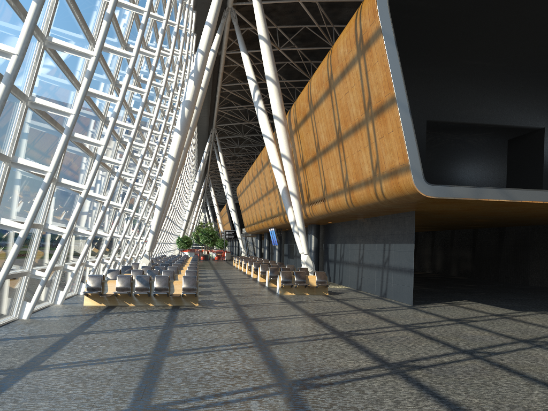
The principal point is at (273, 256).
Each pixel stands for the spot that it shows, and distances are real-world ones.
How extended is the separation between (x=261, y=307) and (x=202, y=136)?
43342mm

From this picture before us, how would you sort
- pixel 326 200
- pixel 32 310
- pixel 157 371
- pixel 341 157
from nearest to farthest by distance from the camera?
pixel 157 371
pixel 32 310
pixel 341 157
pixel 326 200

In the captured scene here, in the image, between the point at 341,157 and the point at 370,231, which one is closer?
the point at 341,157

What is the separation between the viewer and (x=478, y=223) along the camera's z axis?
71.9ft

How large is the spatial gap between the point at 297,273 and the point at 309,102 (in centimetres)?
642

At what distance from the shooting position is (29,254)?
10.8 m

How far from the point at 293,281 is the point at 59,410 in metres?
13.2

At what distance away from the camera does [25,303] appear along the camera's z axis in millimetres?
11008

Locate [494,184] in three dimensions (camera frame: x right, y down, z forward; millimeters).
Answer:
(9490, -3111, 20284)

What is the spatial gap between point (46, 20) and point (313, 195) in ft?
43.2

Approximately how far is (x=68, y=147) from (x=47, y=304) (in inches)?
182

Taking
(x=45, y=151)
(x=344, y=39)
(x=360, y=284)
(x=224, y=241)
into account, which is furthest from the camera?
(x=224, y=241)

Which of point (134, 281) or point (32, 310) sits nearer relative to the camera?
point (32, 310)

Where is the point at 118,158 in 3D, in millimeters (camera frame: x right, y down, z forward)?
(-5698, -3613, 17292)

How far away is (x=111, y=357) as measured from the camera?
7.48m

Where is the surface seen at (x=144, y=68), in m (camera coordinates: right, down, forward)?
(-4.80, -6.99, 17.51)

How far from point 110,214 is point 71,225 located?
25.6 ft

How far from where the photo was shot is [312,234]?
2578 cm

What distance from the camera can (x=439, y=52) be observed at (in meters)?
15.6

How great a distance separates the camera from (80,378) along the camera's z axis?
20.7 ft

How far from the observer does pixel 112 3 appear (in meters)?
8.51

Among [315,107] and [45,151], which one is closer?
[45,151]

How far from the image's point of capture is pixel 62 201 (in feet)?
40.0
